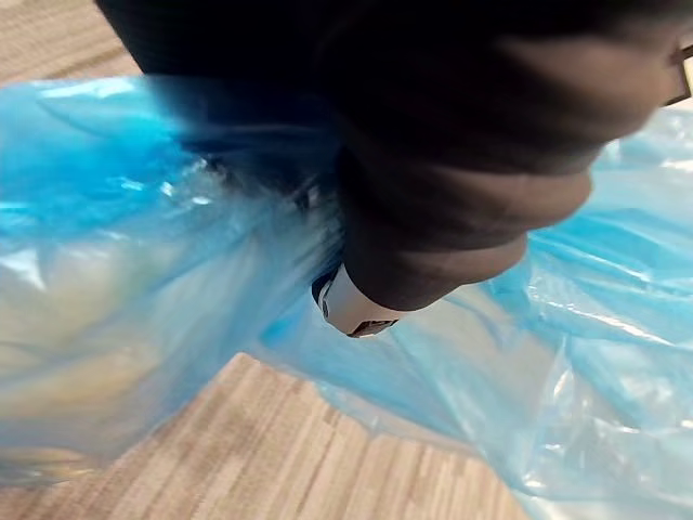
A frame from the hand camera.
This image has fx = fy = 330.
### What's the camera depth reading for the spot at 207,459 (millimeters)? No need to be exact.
564 millimetres.

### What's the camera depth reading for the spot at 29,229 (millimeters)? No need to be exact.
91 millimetres.

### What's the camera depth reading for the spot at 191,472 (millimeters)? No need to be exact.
542 millimetres.

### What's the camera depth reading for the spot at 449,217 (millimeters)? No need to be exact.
74 millimetres.

